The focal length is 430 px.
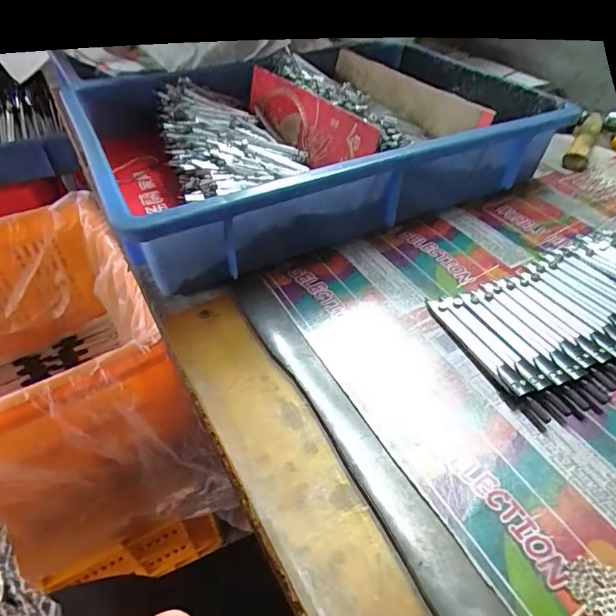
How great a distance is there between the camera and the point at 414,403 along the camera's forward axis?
0.868ft

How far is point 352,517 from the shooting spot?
21.8 cm

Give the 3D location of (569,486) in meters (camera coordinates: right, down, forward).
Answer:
(0.139, 0.095, 0.231)

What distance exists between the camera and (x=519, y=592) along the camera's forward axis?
19.3cm

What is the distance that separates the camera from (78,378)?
42.5 cm

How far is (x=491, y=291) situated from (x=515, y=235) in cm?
9.5

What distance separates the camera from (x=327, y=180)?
30.9cm

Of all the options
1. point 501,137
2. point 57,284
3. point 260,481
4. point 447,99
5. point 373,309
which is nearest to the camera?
point 260,481

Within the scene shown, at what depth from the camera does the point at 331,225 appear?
0.356 m

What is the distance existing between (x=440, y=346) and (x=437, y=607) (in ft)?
0.511

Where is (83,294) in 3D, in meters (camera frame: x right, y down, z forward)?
(-0.383, -0.024, 0.741)

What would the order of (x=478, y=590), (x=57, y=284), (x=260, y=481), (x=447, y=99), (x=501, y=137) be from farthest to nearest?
1. (x=57, y=284)
2. (x=447, y=99)
3. (x=501, y=137)
4. (x=260, y=481)
5. (x=478, y=590)

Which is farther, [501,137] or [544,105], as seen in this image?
[544,105]

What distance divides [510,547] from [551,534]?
0.079ft

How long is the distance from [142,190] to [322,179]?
0.215m

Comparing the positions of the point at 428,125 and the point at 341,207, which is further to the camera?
the point at 428,125

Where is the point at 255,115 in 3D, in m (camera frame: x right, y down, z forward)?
(-0.059, -0.214, 0.481)

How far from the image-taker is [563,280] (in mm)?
342

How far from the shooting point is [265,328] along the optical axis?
1.002ft

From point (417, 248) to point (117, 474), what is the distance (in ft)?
1.453

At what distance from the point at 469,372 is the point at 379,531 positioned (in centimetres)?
12.2

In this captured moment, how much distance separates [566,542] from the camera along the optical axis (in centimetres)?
21.1

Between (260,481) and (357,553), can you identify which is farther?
(260,481)
